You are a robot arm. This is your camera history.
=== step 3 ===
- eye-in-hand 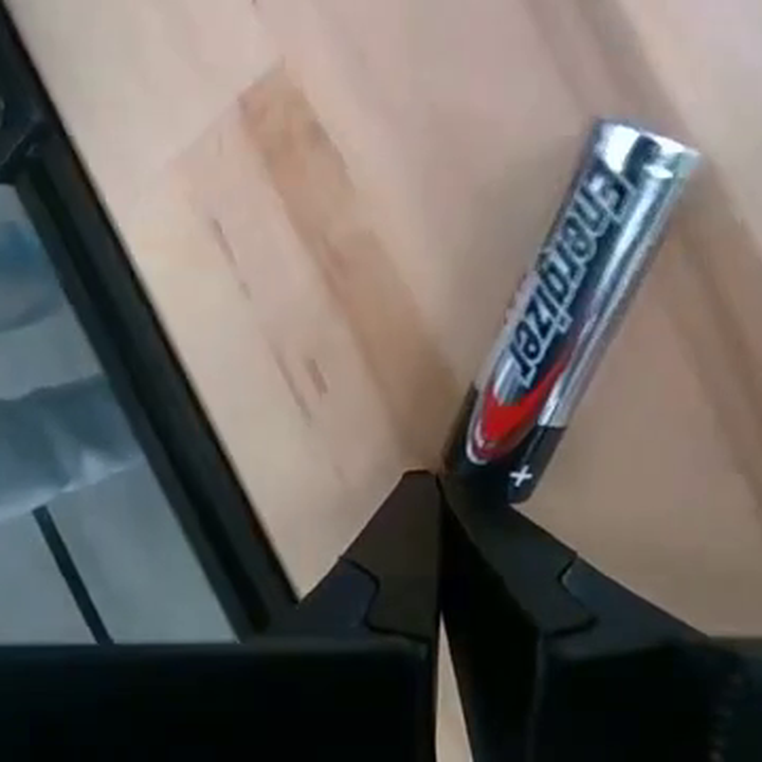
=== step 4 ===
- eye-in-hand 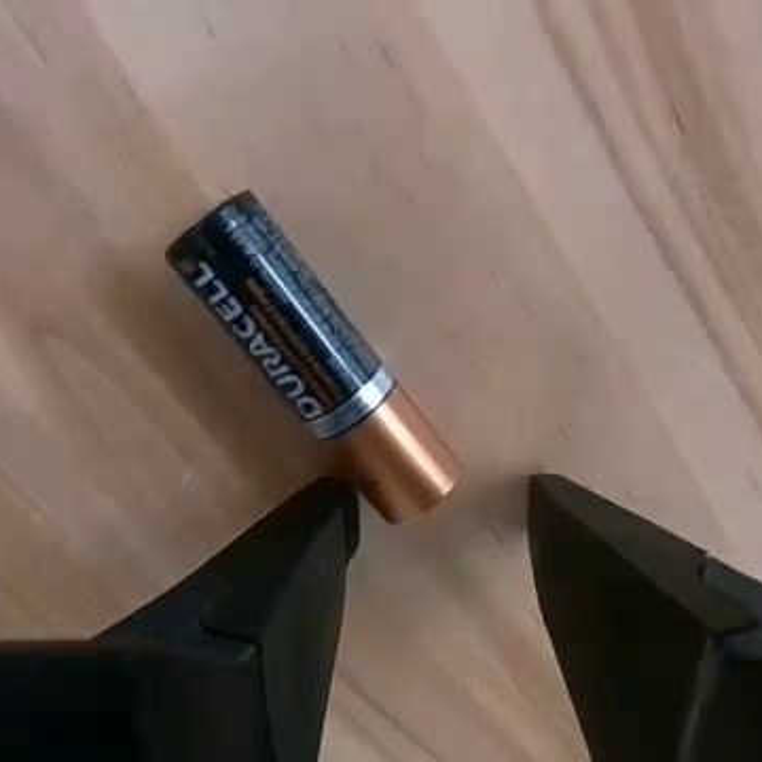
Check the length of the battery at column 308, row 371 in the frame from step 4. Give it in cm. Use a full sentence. The true length of the battery at column 308, row 371 in the frame from step 4, not its pixel size, is 5 cm.
